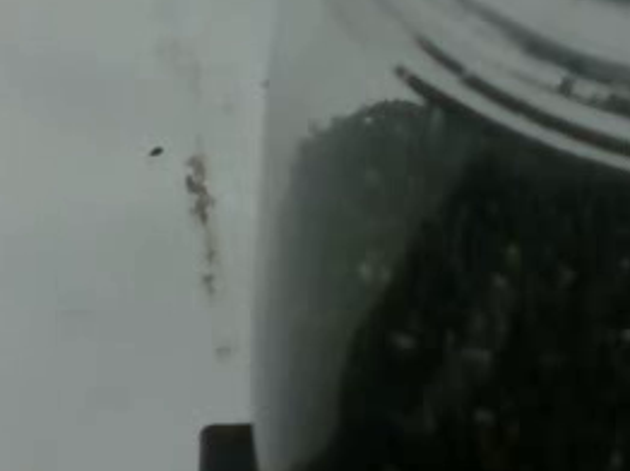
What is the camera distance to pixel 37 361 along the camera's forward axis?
0.274 metres

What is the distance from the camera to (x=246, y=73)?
339 mm

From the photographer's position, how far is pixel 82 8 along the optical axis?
0.344 m

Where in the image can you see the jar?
(597, 135)

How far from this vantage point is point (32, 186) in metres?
0.303

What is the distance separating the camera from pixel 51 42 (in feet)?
1.097

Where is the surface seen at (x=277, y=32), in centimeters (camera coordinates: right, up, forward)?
(-0.9, 4.9, 35.0)

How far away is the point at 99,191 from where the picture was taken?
0.306 meters

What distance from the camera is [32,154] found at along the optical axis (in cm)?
30.9

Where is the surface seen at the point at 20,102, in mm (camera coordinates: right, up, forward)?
(-65, 30, 319)

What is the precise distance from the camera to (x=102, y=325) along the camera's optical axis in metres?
0.282
